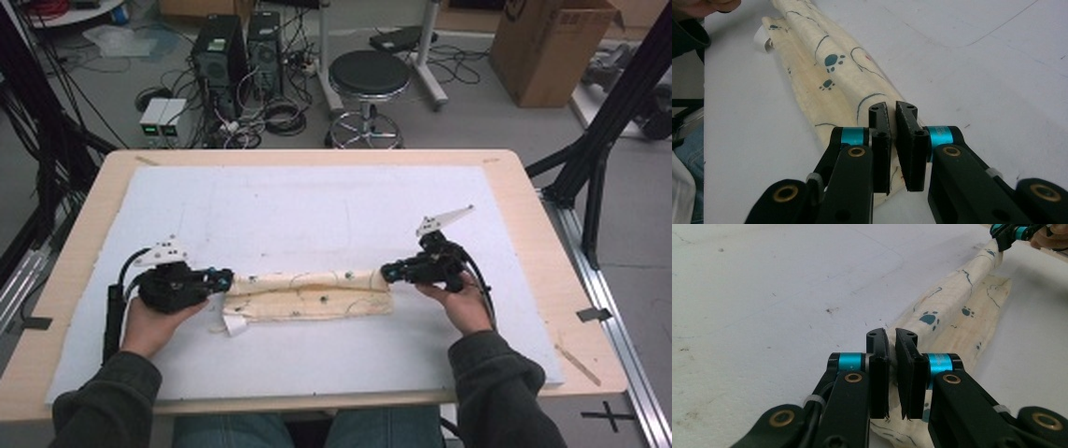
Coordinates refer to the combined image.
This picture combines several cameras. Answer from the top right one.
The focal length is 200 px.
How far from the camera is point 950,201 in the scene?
0.197 feet

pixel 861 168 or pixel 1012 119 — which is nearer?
pixel 861 168

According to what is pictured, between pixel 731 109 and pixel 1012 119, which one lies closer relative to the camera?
pixel 1012 119

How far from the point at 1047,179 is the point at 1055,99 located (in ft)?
0.184

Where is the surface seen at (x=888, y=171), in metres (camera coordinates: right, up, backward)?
(0.007, -0.023, -0.077)

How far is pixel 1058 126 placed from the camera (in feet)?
0.415

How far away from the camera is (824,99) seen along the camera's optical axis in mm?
193

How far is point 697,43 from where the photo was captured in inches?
13.00

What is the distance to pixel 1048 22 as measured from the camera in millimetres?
166

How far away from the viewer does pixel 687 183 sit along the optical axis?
11.99 inches

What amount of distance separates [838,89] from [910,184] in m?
0.130

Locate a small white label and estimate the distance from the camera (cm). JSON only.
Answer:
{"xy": [761, 39], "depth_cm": 27.9}

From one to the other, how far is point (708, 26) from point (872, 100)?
460 millimetres

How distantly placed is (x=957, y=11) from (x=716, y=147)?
290mm

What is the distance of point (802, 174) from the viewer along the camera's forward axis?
0.165m

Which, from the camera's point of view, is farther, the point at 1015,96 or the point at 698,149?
the point at 698,149

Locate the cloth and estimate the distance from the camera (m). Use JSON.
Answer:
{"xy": [834, 70], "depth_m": 0.161}

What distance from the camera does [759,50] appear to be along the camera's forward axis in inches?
11.41

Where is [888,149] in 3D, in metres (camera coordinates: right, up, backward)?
(0.007, -0.014, -0.076)
